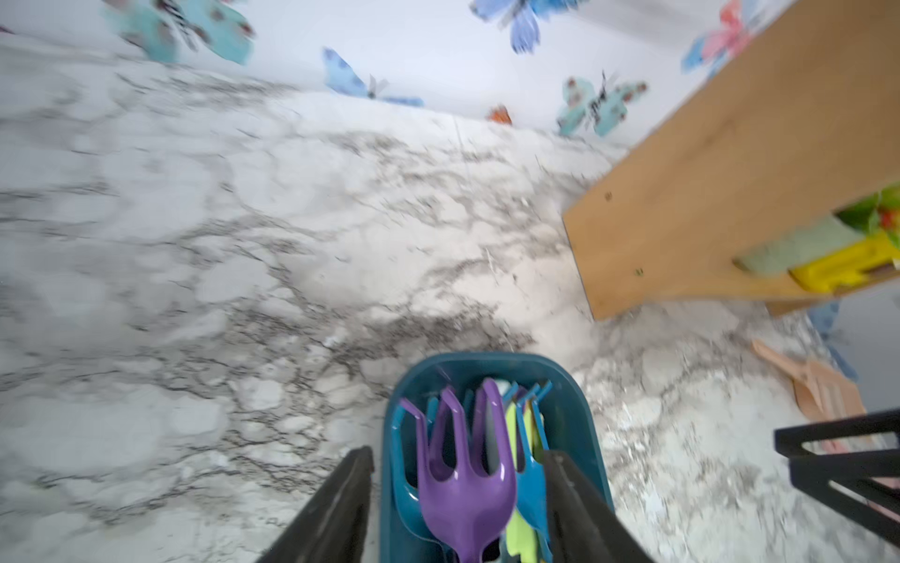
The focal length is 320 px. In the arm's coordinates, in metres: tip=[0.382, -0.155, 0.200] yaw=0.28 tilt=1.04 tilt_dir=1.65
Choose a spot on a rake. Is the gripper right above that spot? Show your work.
Rake: at (468, 493)
Where the gripper would land: (391, 478)
Offset right in the image ≈ 0.049 m
Offset up in the image ≈ -0.008 m
Image right, in the arm's axes = (cos(yaw), sin(yaw)) = (cos(0.28), sin(0.28)) = (0.961, 0.276)
Image up, in the arm's axes = (-sin(yaw), cos(yaw)) = (-0.276, 0.961)
Move = offset right · image right + offset up · image up = 0.049 · (0.961, 0.276) + (-0.008) · (-0.276, 0.961) = (0.049, 0.006) m
Target = tip + move = (0.382, -0.155) + (0.049, 0.006) = (0.431, -0.149) m
Length of the move = √(0.049² + 0.006²) = 0.049 m
Lined up (within 0.02 m)? 0.049 ≥ 0.02, so no
